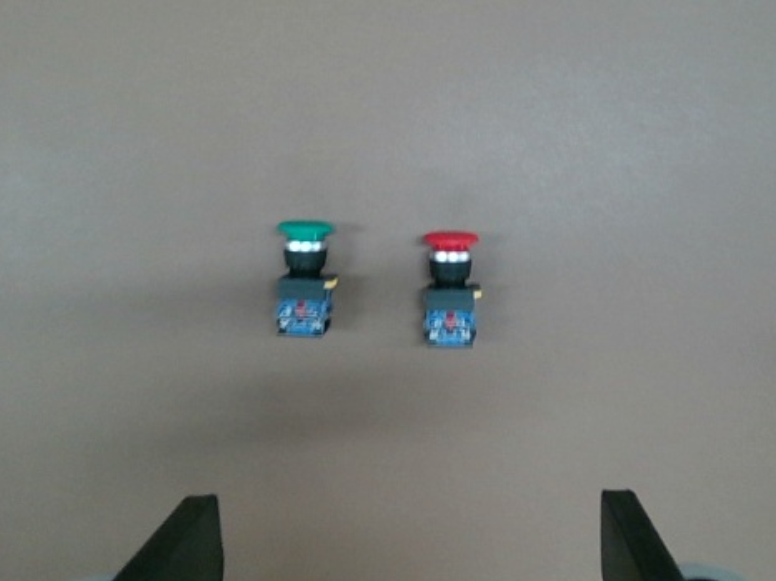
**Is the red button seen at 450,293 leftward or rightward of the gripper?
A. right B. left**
A

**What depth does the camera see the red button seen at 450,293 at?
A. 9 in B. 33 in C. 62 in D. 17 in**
D

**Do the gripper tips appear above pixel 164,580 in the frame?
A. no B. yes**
B

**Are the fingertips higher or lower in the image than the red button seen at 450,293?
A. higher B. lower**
B

